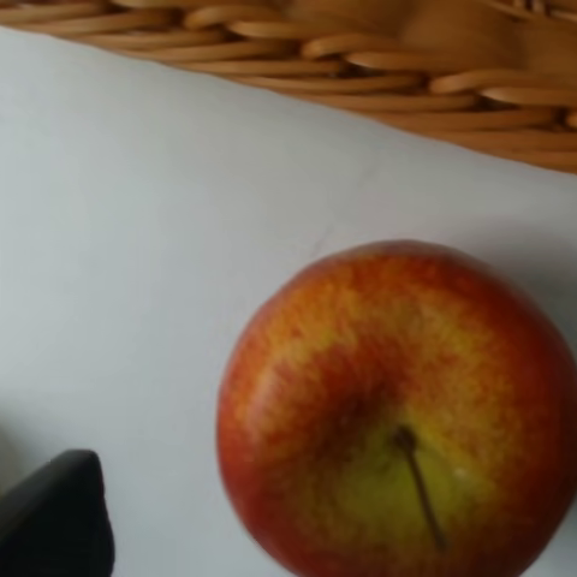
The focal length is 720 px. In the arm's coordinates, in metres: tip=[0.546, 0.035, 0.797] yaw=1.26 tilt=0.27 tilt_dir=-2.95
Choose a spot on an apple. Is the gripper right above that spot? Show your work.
Apple: pixel (400, 409)
Going straight down, the gripper lands at: (393, 443)
Offset right in the picture ≈ 0.001 m
Offset up in the picture ≈ 0.007 m
Picture right, in the arm's axes = (cos(yaw), sin(yaw)) = (cos(1.26), sin(1.26)) = (0.306, 0.952)
Picture up, in the arm's axes = (-sin(yaw), cos(yaw)) = (-0.952, 0.306)
Move = offset right × picture right + offset up × picture up = 0.001 × (0.306, 0.952) + 0.007 × (-0.952, 0.306) = (-0.006, 0.003) m
New position = tip + move = (0.546, 0.035) + (-0.006, 0.003) = (0.540, 0.038) m
Distance to move = √((-0.006)² + 0.003²) = 0.007 m
Lined up (within 0.02 m)? 0.007 < 0.02, so yes
